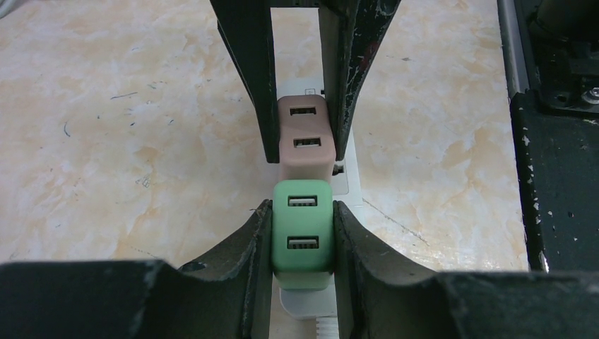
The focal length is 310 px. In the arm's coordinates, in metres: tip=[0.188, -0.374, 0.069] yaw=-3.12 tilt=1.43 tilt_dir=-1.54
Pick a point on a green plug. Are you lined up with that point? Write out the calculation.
Green plug: pixel (301, 236)
Spot straight below the gripper: (304, 209)
Error right in the image: about 0.001 m
Error up in the image: about -0.021 m
Image right, in the arm's axes = (cos(yaw), sin(yaw)) = (cos(-3.12), sin(-3.12)) = (-1.000, -0.022)
Image up, in the arm's axes = (-sin(yaw), cos(yaw)) = (0.022, -1.000)
Move = error right * image right + error up * image up = 0.001 * (-1.000, -0.022) + (-0.021) * (0.022, -1.000) = (-0.001, 0.021) m
New position = tip + move = (0.188, -0.374) + (-0.001, 0.021) = (0.187, -0.353) m
Length of the move = sqrt((-0.001)^2 + 0.021^2) = 0.021 m
Lined up (within 0.02 m)? 0.021 >= 0.02, so no
